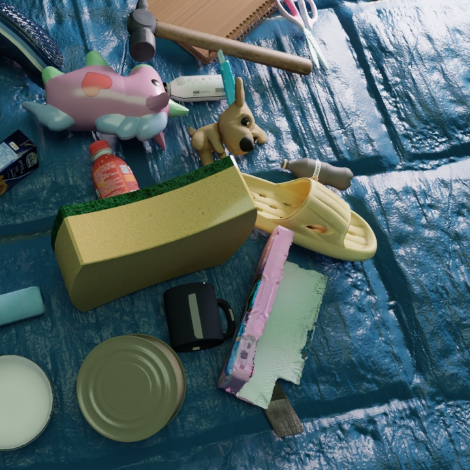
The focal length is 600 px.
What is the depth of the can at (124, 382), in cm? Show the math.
Edge pixels: (76, 388), (186, 388)
True span ≈ 13.7 cm
Apparent span = 186 - 76 = 110 px
Distance from the camera = focal length * true span / apparent span = 600 * 13.7 / 110 = 74.7 cm
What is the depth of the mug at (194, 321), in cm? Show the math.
Edge pixels: (165, 316), (234, 316)
True span ≈ 9.3 cm
Apparent span = 234 - 165 = 69 px
Distance from the camera = focal length * true span / apparent span = 600 * 9.3 / 69 = 80.9 cm
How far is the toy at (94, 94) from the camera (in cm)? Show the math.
Edge pixels: (41, 75), (188, 111)
True span ≈ 22.8 cm
Apparent span = sqrt((188 - 41)^2 + (111 - 75)^2) = 151 px
Distance from the camera = focal length * true span / apparent span = 600 * 22.8 / 151 = 90.6 cm
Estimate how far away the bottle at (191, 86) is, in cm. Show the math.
Edge pixels: (165, 90), (224, 86)
True span ≈ 9.4 cm
Apparent span = sqrt((224 - 165)^2 + (90 - 86)^2) = 59 px
Distance from the camera = focal length * true span / apparent span = 600 * 9.4 / 59 = 95.6 cm
